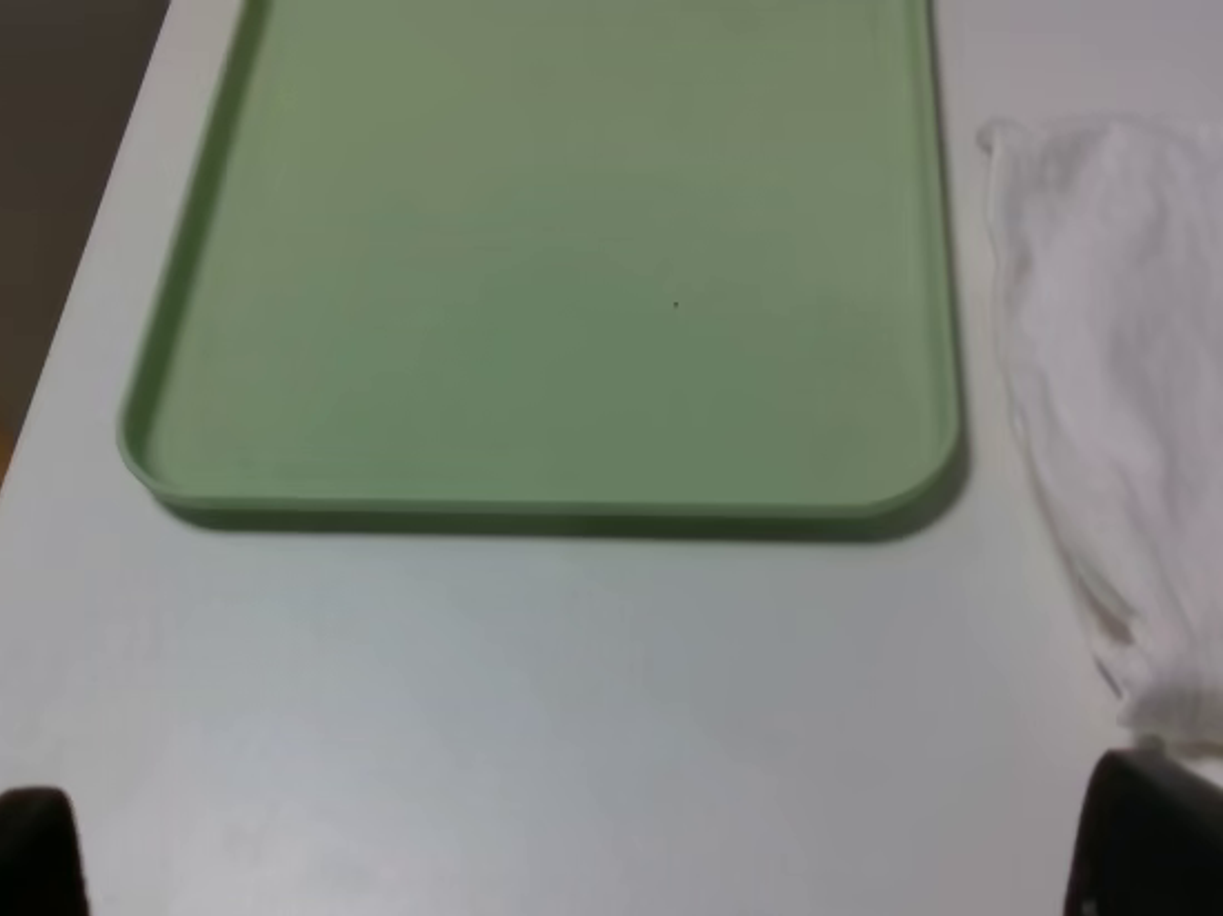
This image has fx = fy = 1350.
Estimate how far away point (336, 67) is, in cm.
50.8
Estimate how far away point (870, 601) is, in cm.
37.0
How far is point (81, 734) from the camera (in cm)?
37.9
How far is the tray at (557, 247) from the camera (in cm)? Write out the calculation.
True size ≈ 25.5 cm
Edge pixels: (167, 269), (948, 269)
Size in pixels = 948 - 167 = 781 px
Depth = focal length × true size / size in pixels = 1350 × 25.5 / 781 = 44.1 cm
